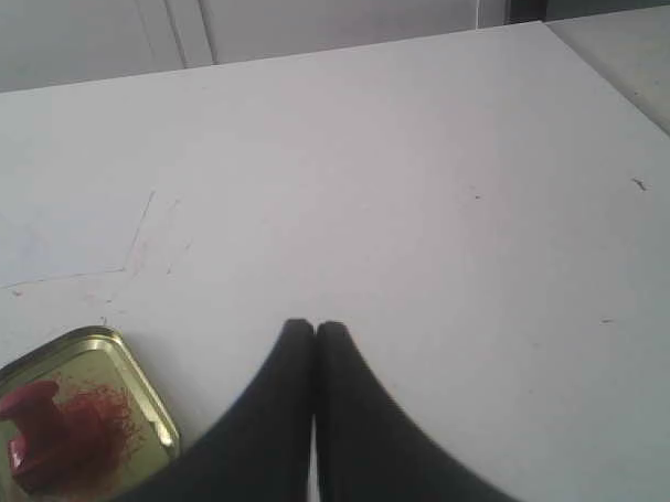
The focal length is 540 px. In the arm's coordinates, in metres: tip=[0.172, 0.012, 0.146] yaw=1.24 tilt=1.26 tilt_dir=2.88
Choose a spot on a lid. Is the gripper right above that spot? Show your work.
Lid: pixel (140, 386)
Where the gripper would land: below the image
Gap right in the image ≈ -0.126 m
Gap up in the image ≈ 0.109 m
Image right, in the arm's axes = (cos(yaw), sin(yaw)) = (cos(1.24), sin(1.24)) = (0.325, 0.946)
Image up, in the arm's axes = (-sin(yaw), cos(yaw)) = (-0.946, 0.325)
Move = gap right * image right + gap up * image up = -0.126 * (0.325, 0.946) + 0.109 * (-0.946, 0.325) = (-0.144, -0.084) m
New position = tip + move = (0.172, 0.012) + (-0.144, -0.084) = (0.028, -0.072) m
Length of the move = sqrt((-0.144)^2 + (-0.084)^2) = 0.167 m
Lined up (within 0.02 m)? 0.167 >= 0.02, so no
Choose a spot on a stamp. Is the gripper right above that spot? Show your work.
Stamp: pixel (33, 437)
Where the gripper would land: below the image
Gap right in the image ≈ -0.158 m
Gap up in the image ≈ 0.065 m
Image right, in the arm's axes = (cos(yaw), sin(yaw)) = (cos(1.24), sin(1.24)) = (0.325, 0.946)
Image up, in the arm's axes = (-sin(yaw), cos(yaw)) = (-0.946, 0.325)
Move = gap right * image right + gap up * image up = -0.158 * (0.325, 0.946) + 0.065 * (-0.946, 0.325) = (-0.113, -0.128) m
New position = tip + move = (0.172, 0.012) + (-0.113, -0.128) = (0.059, -0.116) m
Length of the move = sqrt((-0.113)^2 + (-0.128)^2) = 0.171 m
Lined up (within 0.02 m)? 0.171 >= 0.02, so no
